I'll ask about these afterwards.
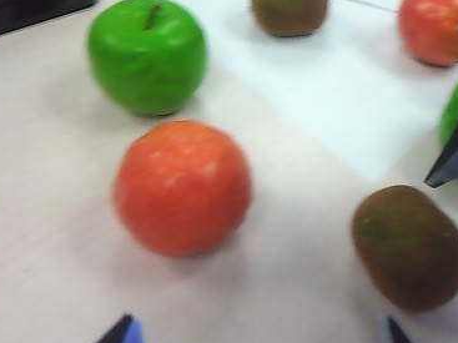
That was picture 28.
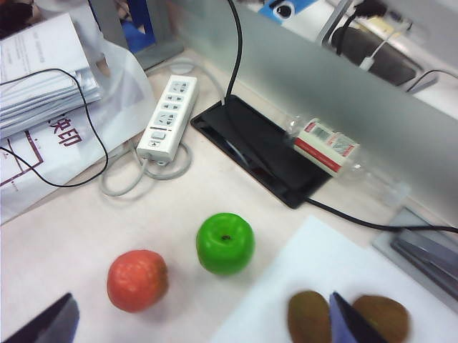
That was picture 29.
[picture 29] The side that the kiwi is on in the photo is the right.
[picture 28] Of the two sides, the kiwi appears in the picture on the right.
